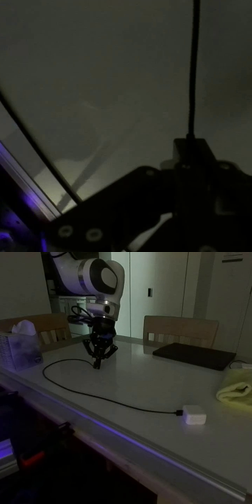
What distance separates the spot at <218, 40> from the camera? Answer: 5.9in.
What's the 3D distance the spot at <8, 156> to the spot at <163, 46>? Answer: 8.1in.
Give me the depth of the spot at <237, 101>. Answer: 6.4in.
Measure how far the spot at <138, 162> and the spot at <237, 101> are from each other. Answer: 3.9in.
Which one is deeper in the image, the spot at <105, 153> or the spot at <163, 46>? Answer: The spot at <105, 153>.
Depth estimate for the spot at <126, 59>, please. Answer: 7.0in.
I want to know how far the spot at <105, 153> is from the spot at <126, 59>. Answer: 3.6in.
